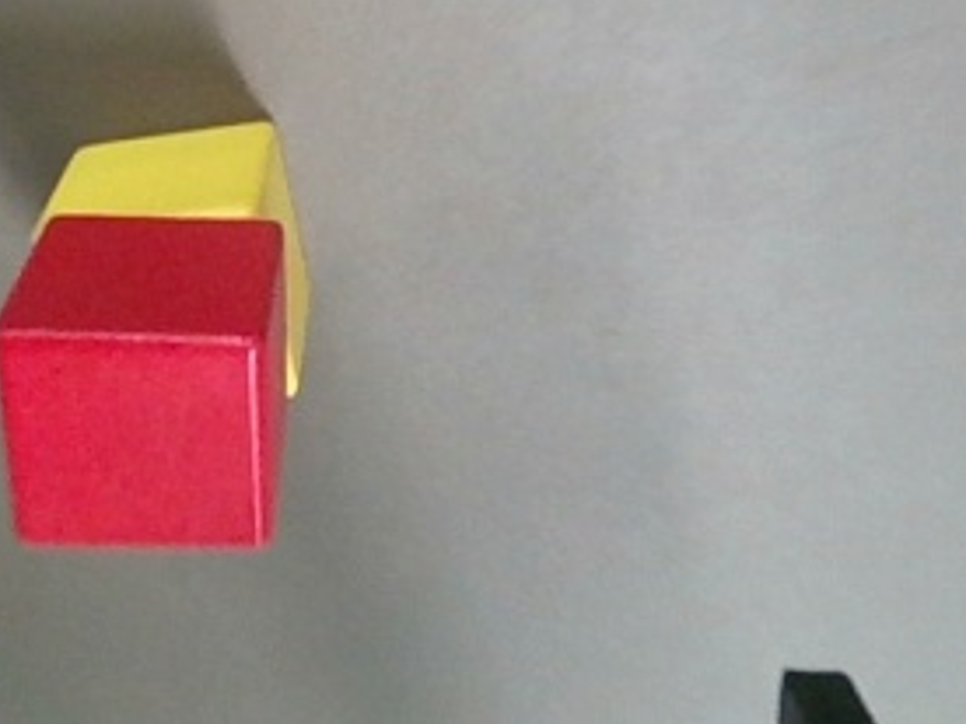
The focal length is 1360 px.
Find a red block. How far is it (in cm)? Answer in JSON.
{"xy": [141, 330], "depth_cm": 24.7}
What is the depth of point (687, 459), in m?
0.386
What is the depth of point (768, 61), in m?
0.332
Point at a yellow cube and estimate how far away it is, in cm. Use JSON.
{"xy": [194, 173], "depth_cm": 30.3}
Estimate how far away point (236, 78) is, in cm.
32.8
